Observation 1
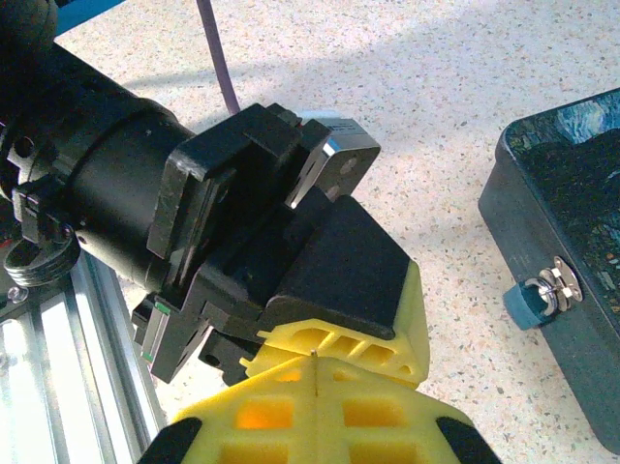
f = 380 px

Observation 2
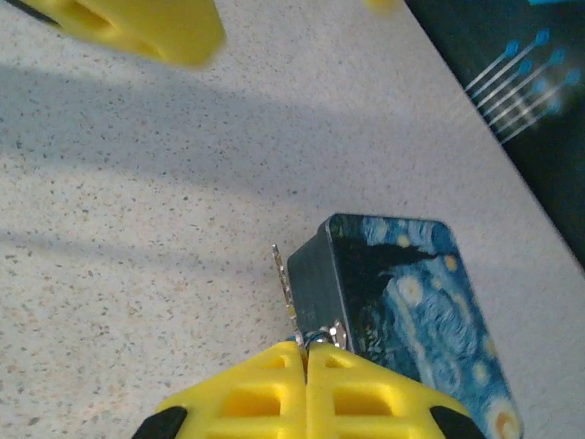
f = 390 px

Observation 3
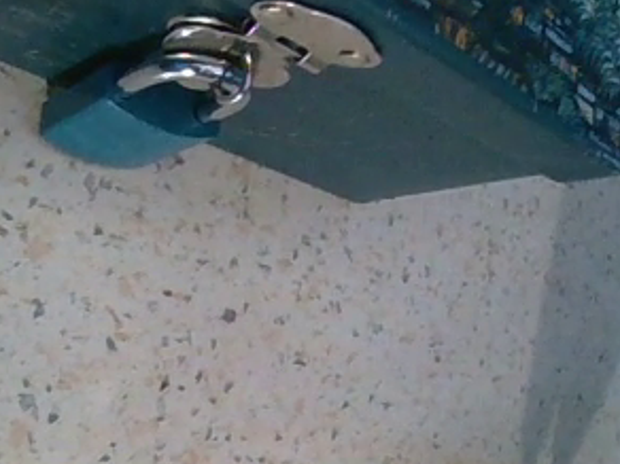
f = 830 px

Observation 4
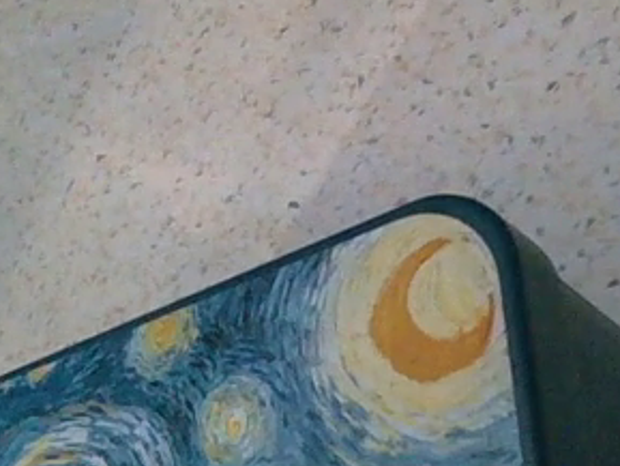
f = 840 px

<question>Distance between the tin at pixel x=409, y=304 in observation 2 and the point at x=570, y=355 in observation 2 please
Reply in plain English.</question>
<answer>distance from the tin at pixel x=409, y=304 in observation 2 to the point at x=570, y=355 in observation 2 is roughly 314 mm</answer>
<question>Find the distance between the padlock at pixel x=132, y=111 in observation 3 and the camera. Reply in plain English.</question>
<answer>Looking through the camera, the padlock at pixel x=132, y=111 in observation 3 is about 146 mm away.</answer>
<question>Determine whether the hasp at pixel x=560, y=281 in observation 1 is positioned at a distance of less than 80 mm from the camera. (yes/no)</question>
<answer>no</answer>
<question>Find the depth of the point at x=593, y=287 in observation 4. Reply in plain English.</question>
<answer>The point at x=593, y=287 in observation 4 is at a depth of 179 mm.</answer>
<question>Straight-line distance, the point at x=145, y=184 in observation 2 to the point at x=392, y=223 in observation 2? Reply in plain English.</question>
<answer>Going straight from the point at x=145, y=184 in observation 2 to the point at x=392, y=223 in observation 2 covers 199 mm.</answer>
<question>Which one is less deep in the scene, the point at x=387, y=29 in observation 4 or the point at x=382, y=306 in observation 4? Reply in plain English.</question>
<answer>The point at x=387, y=29 in observation 4 and the point at x=382, y=306 in observation 4 differ in depth, and the closer of them is the point at x=382, y=306 in observation 4.</answer>
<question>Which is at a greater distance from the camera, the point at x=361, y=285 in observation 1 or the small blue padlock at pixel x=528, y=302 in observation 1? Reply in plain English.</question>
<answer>Of the point at x=361, y=285 in observation 1 and the small blue padlock at pixel x=528, y=302 in observation 1, the one farther from the camera is the small blue padlock at pixel x=528, y=302 in observation 1.</answer>
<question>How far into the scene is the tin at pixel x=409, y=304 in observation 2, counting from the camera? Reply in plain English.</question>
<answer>The image puts the tin at pixel x=409, y=304 in observation 2 at a depth of 278 mm.</answer>
